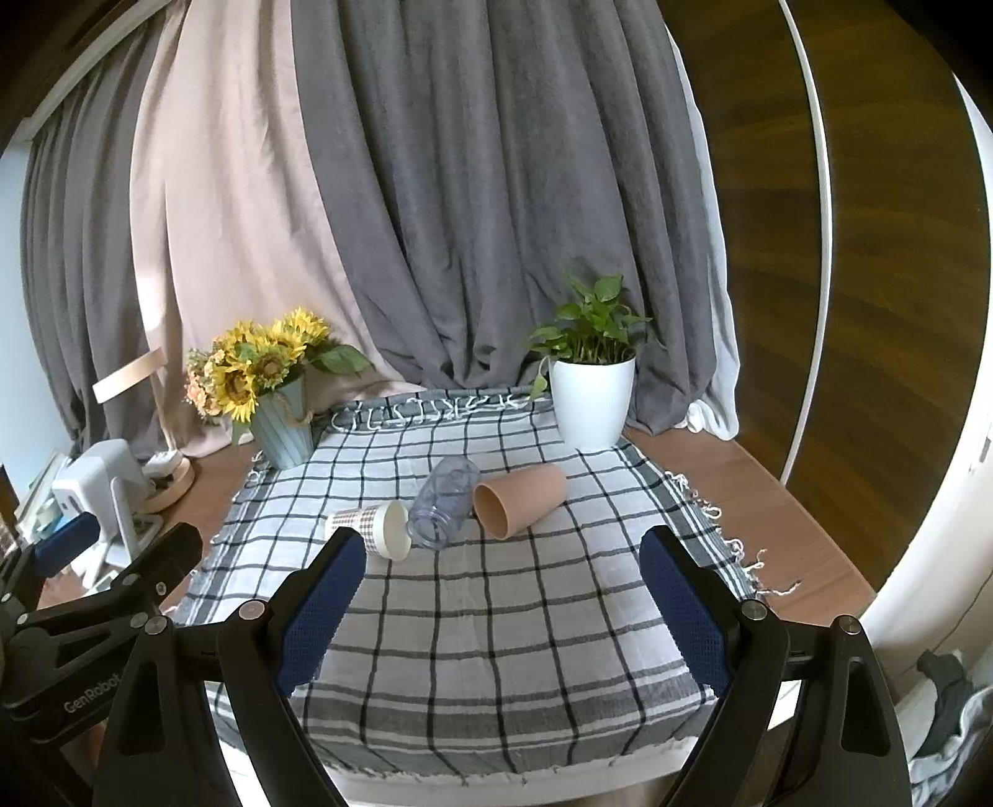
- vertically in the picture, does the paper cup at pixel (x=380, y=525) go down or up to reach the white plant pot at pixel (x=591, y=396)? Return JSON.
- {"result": "up"}
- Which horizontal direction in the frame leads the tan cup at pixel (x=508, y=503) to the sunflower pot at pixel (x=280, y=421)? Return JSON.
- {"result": "left"}
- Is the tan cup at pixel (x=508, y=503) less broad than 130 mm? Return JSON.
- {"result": true}
